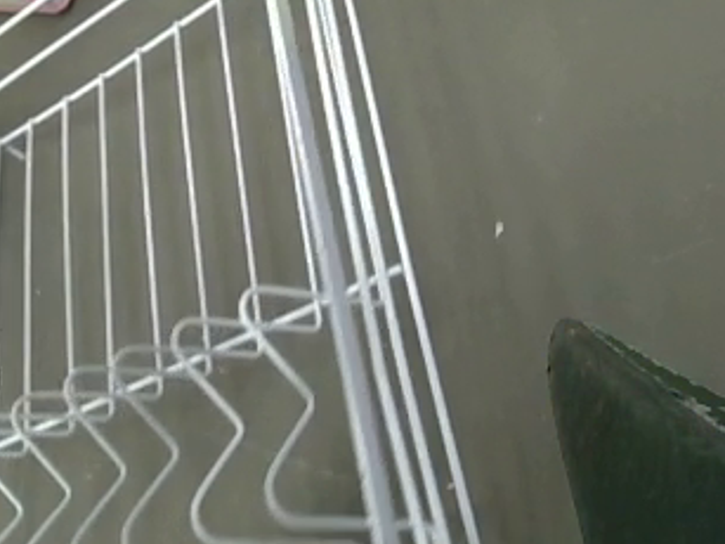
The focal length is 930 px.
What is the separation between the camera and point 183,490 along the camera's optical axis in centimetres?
43.4

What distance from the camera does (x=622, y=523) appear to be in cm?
12.3

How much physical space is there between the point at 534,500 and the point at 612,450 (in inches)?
9.43

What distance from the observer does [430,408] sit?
386 millimetres

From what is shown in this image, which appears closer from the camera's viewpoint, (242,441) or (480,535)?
(480,535)

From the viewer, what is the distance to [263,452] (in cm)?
41.9

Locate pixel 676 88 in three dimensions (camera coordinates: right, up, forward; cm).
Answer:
(12.6, 7.4, 37.7)

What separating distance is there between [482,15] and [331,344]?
0.169 meters

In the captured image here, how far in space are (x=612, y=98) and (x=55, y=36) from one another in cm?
37.6

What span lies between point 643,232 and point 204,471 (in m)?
0.221

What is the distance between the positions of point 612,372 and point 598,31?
0.307 metres

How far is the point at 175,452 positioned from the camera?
43.9cm

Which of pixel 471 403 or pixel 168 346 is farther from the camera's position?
pixel 168 346

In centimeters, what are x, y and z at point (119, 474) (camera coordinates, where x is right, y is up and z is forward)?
(-12.0, -9.9, 45.4)

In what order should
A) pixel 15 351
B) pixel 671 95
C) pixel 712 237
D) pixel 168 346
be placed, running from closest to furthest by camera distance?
pixel 712 237 < pixel 671 95 < pixel 168 346 < pixel 15 351

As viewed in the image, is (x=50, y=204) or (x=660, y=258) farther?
(x=50, y=204)

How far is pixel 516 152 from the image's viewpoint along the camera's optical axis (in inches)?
15.89

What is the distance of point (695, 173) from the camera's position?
0.363m

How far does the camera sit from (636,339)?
35.6 centimetres

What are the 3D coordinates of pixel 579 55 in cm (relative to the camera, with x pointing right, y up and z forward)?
(9.3, 9.4, 40.2)

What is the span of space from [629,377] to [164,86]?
0.447 meters

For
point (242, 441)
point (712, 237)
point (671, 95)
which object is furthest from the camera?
point (242, 441)

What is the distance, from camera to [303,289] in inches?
17.08
